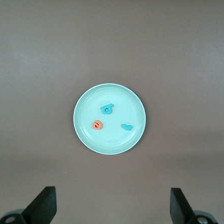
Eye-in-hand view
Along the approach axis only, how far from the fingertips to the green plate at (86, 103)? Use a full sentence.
The gripper's remaining advance to be level with the green plate at (86, 103) is 388mm.
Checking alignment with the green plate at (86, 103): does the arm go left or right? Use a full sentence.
From the hand's current position, the green plate at (86, 103) is to the left.
